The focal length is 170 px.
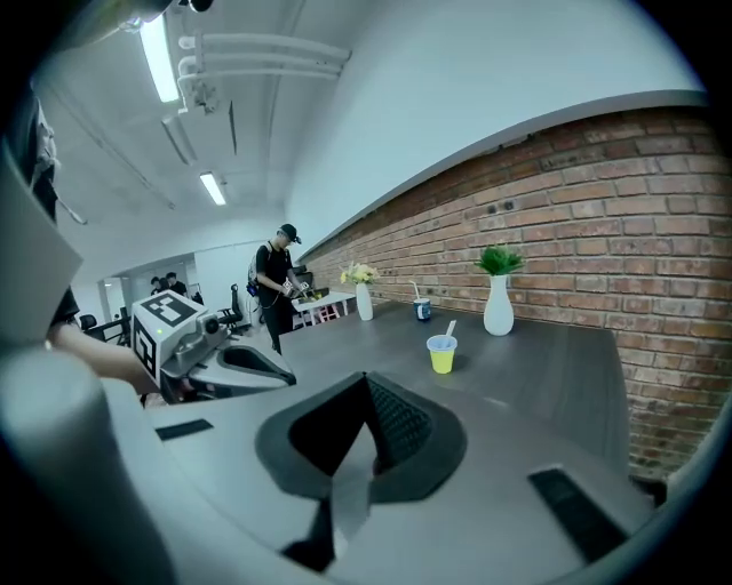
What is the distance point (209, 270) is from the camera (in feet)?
11.035

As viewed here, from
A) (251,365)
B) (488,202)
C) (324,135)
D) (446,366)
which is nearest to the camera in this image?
(251,365)

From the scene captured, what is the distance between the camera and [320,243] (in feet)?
7.580

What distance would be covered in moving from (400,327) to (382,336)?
0.111 meters

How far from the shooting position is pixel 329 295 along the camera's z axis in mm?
2166

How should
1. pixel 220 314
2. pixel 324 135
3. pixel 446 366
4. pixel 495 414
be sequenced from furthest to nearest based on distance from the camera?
1. pixel 220 314
2. pixel 324 135
3. pixel 446 366
4. pixel 495 414

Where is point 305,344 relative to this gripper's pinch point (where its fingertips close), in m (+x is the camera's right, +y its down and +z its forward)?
(-0.267, 0.201, 0.638)

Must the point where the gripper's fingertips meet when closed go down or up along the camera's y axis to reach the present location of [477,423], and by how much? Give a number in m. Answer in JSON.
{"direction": "down", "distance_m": 0.193}

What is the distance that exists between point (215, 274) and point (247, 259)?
35.24 inches

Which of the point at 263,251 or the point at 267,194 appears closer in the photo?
the point at 263,251

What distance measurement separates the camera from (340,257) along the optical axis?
6.547ft

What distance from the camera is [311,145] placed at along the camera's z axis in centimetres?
171.3

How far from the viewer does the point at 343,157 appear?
3.884 ft

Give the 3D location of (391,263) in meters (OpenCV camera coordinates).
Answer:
(0.185, -0.185, 1.216)

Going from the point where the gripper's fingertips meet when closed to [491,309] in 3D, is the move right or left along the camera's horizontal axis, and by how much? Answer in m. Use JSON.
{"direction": "right", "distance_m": 0.438}

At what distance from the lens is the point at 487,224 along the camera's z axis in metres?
0.607

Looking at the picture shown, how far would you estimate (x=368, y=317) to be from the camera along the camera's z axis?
94.2 centimetres

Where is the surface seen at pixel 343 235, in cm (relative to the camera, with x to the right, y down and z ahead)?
(-23.9, -57.3, 179.5)

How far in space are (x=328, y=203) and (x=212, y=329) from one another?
171.8 cm

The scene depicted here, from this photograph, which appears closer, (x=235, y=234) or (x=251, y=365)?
(x=251, y=365)

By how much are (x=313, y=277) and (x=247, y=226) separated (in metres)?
2.423

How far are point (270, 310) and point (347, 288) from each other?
0.878 m

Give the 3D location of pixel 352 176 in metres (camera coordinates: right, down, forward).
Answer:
(-0.097, -0.833, 1.139)

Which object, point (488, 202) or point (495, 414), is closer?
point (495, 414)

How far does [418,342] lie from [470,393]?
29.1 cm

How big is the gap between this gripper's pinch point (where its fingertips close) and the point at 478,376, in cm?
40.9

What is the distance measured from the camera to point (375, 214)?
4.073 ft
